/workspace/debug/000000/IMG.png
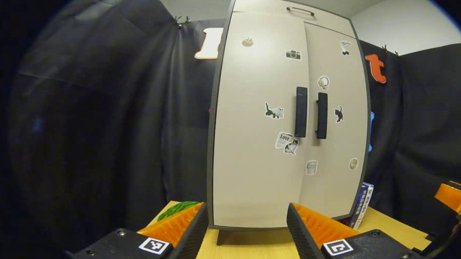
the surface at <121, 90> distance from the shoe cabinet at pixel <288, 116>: 56.8 cm
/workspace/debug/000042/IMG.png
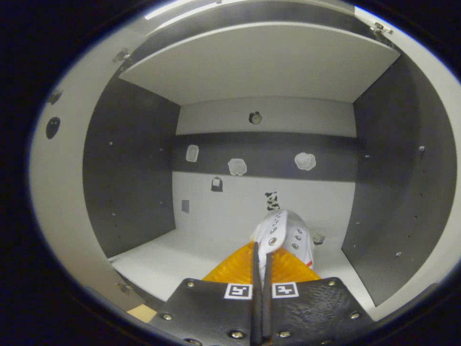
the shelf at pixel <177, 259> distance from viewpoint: 28.5 cm
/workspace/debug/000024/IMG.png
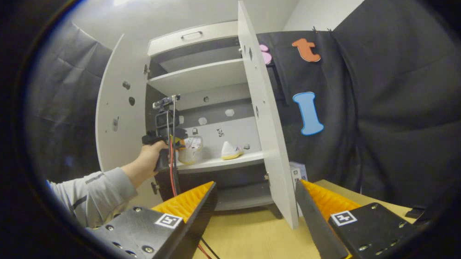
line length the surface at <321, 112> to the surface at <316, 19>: 120.4 cm
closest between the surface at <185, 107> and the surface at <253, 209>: the surface at <253, 209>
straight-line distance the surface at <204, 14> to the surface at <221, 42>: 126.3 cm
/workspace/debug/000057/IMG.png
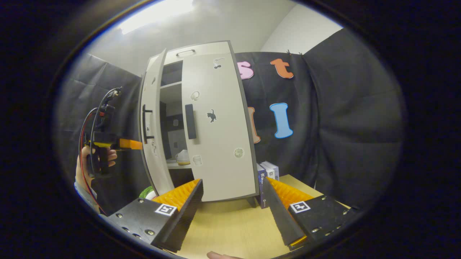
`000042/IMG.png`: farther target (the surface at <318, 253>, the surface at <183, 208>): the surface at <183, 208>
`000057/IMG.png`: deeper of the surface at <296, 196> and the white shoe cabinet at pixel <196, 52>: the white shoe cabinet at pixel <196, 52>
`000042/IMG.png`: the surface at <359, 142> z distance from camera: 26.2 cm
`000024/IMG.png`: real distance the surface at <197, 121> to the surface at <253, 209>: 62.0 cm
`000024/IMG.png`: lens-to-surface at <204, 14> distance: 125.3 cm
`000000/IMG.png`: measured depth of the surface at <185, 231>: 8.7 cm
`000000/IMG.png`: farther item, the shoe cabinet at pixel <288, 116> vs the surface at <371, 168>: the surface at <371, 168>
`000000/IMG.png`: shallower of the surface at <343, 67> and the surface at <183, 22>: the surface at <343, 67>
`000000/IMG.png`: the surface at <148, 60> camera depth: 62.8 cm
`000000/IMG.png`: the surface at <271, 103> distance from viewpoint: 34.4 cm
